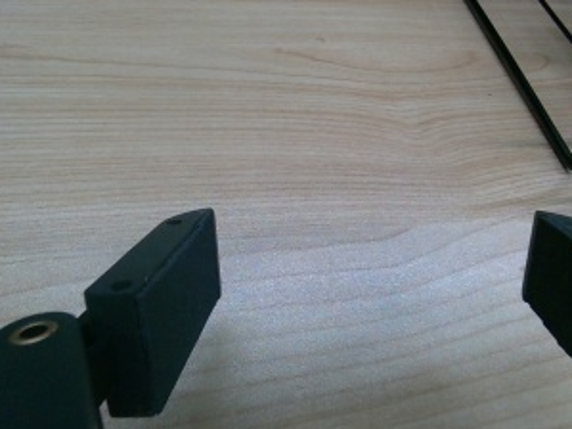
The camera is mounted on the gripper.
Question: In this image, which is closer: the spot at 538,62 or the spot at 203,362? Reply in plain English.
Answer: That would be the spot at 203,362.

Question: What's the spatial distance between the spot at 358,123 and the spot at 351,418? Measure in metres. No need to be exact. Reply in plain English.
Answer: They're about 0.11 m apart.

Question: How far does the spot at 351,418 lie from the point of view of this shot? Measure in metres. No need to be exact. Reply in plain English.
Answer: I'd estimate 0.11 m.

Question: What's the range from the camera to the spot at 150,0? Measure in metres. No need to be exact. Reply in plain English.
Answer: Its depth is about 0.20 m.

Question: Is the spot at 335,265 more remote from the camera than the spot at 236,406?
Answer: Yes.

Question: The spot at 358,123 — depth? Measure in metres. No need to be exact. Reply in plain English.
Answer: The depth is 0.16 m.

